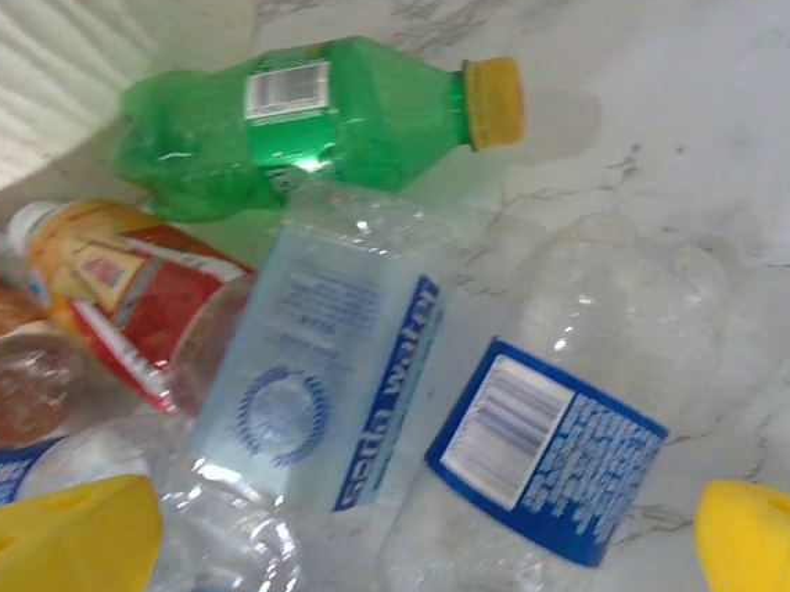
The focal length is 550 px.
**Question:** Assuming the lens faces south, is the yellow-orange cap at pixel (494, 88) east or west of the bottle at pixel (351, 111)?
**Answer:** west

**Question:** Which way, left or right in the camera view, would the bottle at pixel (351, 111) need to slide to close the horizontal gap with the yellow-orange cap at pixel (494, 88)?
**Answer:** right

